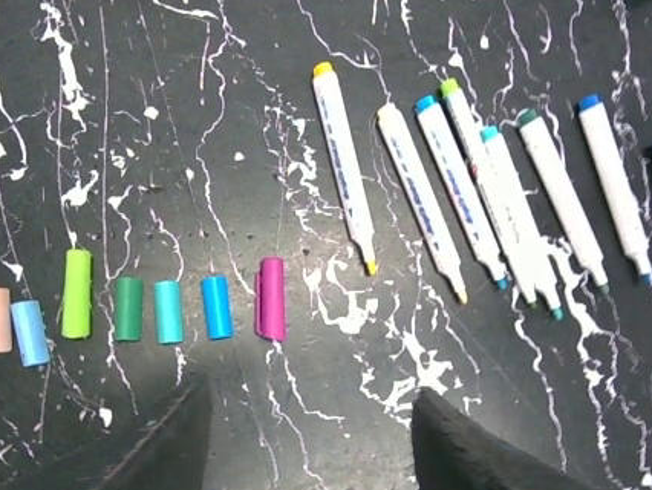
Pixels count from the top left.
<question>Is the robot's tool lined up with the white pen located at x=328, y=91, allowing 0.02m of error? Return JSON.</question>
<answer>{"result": false}</answer>
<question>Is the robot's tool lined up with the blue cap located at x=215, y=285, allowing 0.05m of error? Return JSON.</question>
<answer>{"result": false}</answer>
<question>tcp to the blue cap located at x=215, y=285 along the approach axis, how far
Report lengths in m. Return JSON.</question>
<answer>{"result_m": 0.122}</answer>
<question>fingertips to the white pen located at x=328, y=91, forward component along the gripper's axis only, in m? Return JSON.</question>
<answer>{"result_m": 0.208}</answer>
